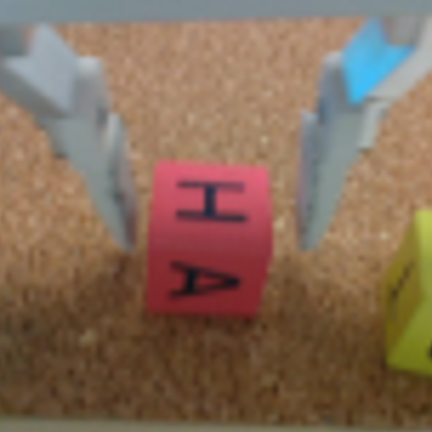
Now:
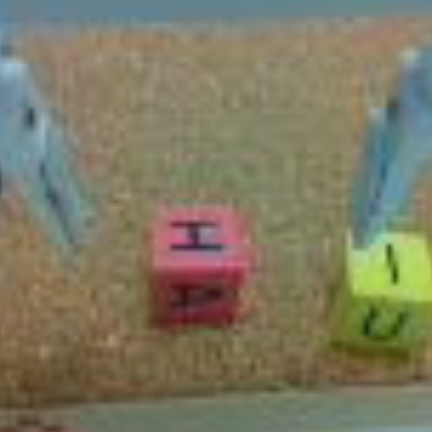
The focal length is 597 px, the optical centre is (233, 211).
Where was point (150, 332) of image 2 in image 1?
[142, 329]
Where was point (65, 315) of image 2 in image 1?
[35, 297]
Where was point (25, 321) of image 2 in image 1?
out of view
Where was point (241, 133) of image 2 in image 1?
[286, 94]
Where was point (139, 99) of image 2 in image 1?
[166, 47]
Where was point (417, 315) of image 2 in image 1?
out of view
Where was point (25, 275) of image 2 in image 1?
out of view
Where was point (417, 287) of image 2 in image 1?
out of view
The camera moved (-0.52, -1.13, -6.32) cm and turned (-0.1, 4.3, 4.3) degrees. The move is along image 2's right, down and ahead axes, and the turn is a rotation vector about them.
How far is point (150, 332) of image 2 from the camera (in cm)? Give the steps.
In image 1: (142, 329)
Lens distortion: small
Corrected for the turn = (142, 329) rotated by (0.1, -4.3, -4.3) degrees = (105, 338)
Parallax in x = 105 − 150 = -45 px
Pixels from centre = 105 − 233 = -128 px
Depth = (focal length × move right − pixels from centre × move ahead) / parallax = (597 × (-0.52) − (-128) × (-6.32)) / (-45) = (-310.44 − 808.96) / (-45) = -1119.4 / (-45) = 24.9 cm
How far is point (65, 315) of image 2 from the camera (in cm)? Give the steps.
In image 1: (35, 297)
Lens distortion: small
Corrected for the turn = (35, 297) rotated by (0.1, -4.3, -4.3) degrees = (-9, 315)
Parallax in x = -9 − 65 = -74 px
Pixels from centre = -9 − 233 = -242 px
Depth = (focal length × move right − pixels from centre × move ahead) / parallax = (597 × (-0.52) − (-242) × (-6.32)) / (-74) = (-310.44 − 1529.44) / (-74) = -1839.88 / (-74) = 24.9 cm
